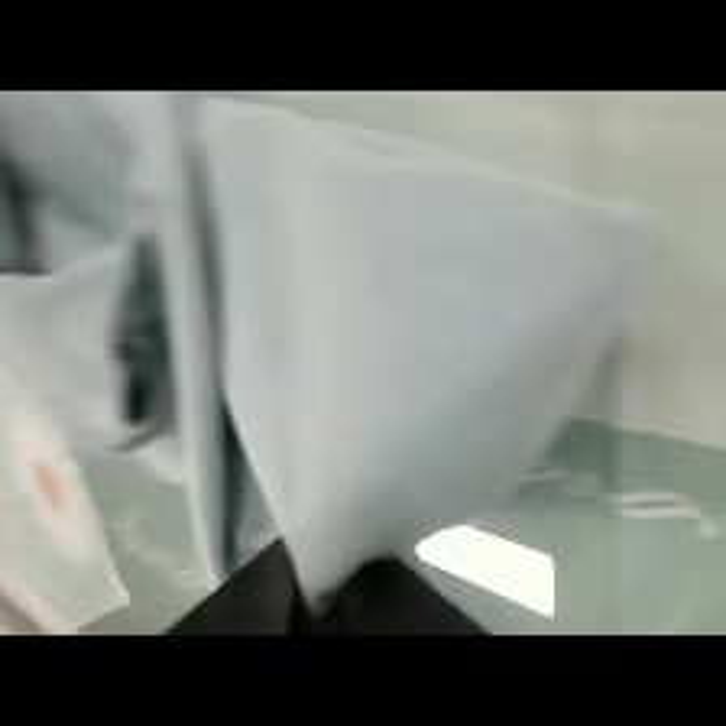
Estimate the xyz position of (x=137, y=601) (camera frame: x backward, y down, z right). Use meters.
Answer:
(-0.465, 0.124, -0.111)

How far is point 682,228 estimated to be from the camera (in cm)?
16.4

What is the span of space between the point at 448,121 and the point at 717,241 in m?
0.073

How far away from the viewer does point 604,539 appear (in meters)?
0.195

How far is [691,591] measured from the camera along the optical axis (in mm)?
188

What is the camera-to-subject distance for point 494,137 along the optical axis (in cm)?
18.7

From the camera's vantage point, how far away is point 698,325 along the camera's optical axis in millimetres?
163

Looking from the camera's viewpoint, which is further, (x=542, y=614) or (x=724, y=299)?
(x=542, y=614)

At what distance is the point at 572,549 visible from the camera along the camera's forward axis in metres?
0.204

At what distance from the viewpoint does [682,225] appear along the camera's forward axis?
0.164 metres

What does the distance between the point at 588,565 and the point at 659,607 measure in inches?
0.78

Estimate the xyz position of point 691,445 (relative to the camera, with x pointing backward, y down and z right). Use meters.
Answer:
(-0.173, 0.010, 0.087)

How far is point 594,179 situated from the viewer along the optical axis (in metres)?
0.173

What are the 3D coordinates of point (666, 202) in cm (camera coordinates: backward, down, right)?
(-16.5, -4.5, 7.8)

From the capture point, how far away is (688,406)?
0.170 meters

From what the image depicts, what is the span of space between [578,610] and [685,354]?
0.086 m

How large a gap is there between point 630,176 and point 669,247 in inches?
0.76

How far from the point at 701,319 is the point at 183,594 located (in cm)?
32.1
